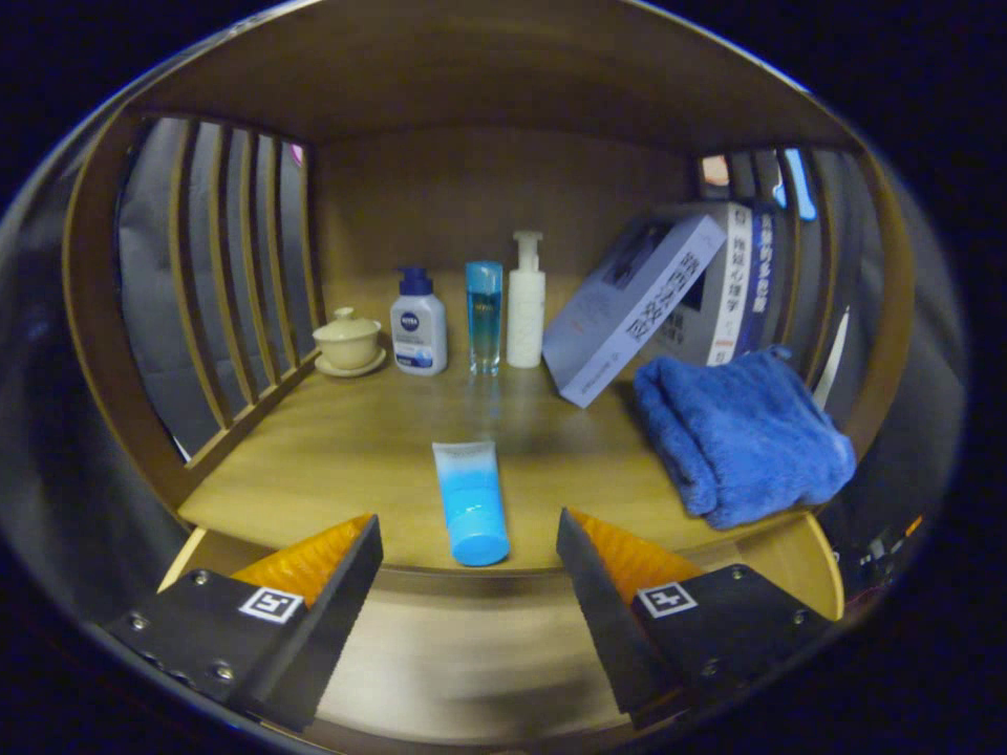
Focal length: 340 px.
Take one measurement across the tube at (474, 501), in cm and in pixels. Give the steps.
Actual size ≈ 3.2 cm
Endpoints: (444, 506), (500, 498)
Size in the image = √((500 − 444)² + (506 − 498)²) = 57 px
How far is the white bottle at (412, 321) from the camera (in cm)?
37.7
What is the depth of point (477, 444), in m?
0.261
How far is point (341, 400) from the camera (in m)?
0.335
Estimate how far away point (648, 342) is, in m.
0.417
